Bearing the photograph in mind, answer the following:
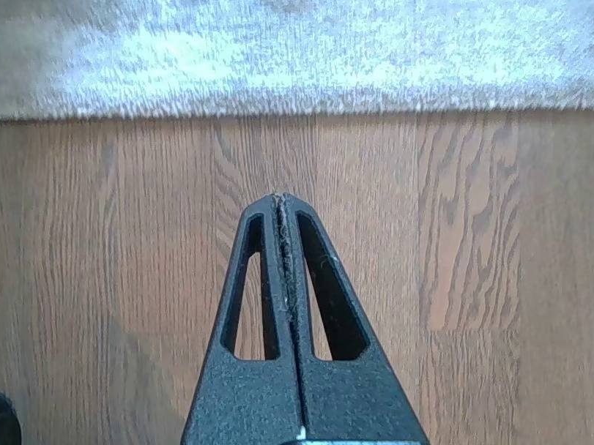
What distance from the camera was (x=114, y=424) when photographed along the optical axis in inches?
21.99

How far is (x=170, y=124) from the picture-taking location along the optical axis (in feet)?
1.865

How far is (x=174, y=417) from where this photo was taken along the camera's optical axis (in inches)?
22.21

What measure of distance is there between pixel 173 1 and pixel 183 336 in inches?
16.16

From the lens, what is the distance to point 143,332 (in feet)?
1.849

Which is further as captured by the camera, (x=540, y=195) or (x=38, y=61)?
(x=540, y=195)

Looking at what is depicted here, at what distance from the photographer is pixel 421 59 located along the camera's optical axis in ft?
1.938

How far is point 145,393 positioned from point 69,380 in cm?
9.7

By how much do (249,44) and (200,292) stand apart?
30.8cm

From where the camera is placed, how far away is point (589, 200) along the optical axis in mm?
618

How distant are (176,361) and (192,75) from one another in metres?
0.351

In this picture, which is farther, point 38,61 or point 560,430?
point 560,430

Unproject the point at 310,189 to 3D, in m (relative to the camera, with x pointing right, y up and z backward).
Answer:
(0.014, 0.039, -0.583)

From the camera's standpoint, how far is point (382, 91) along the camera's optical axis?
0.585 m

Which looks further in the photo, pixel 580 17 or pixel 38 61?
pixel 580 17

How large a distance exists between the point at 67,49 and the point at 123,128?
0.117 metres

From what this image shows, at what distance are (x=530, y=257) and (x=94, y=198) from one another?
539mm

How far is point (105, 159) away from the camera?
562 mm

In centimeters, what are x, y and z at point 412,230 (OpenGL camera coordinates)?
(13.7, -1.0, -59.2)

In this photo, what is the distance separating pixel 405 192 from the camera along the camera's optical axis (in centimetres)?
59.2

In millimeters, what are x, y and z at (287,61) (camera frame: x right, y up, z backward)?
(-13, 195, -575)
